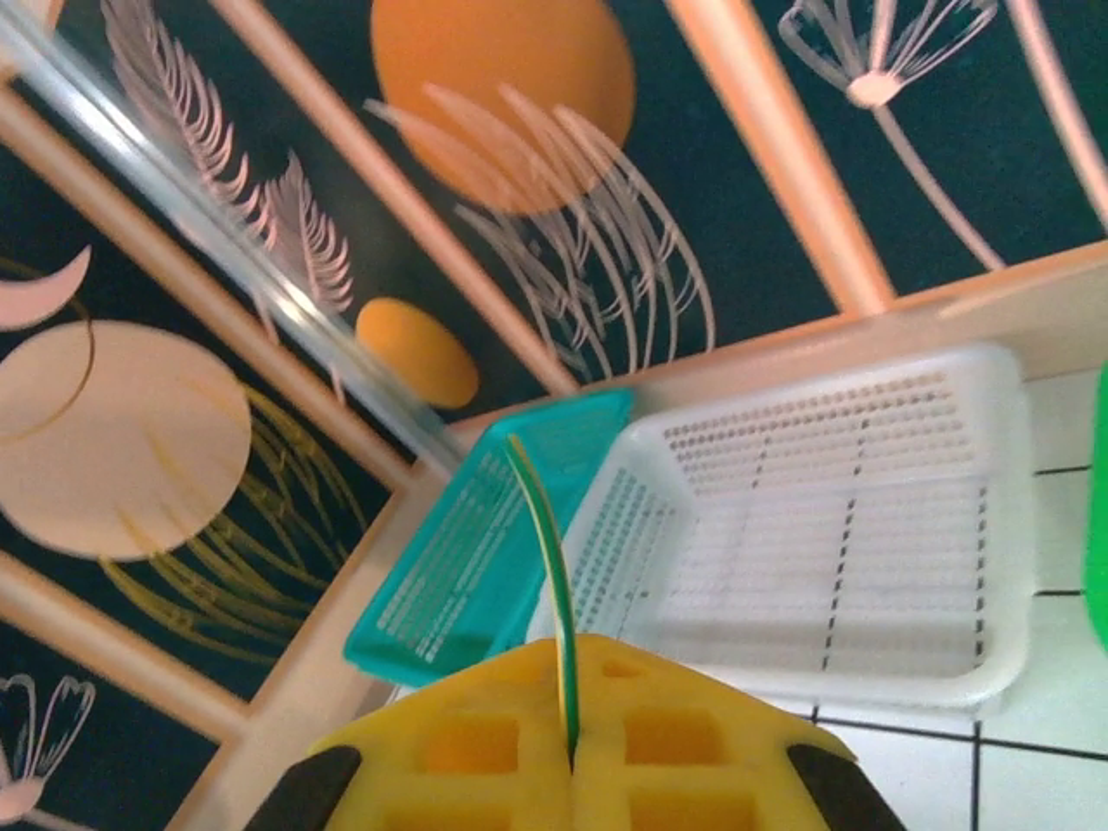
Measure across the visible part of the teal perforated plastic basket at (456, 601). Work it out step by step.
True span ~ 35.2 cm
Edge pixels: (406, 684), (594, 393)
Span in pixels = sqrt((594 - 406)**2 + (684 - 393)**2) = 346 px
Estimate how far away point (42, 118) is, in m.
0.709
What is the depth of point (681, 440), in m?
0.650
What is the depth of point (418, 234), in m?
0.708
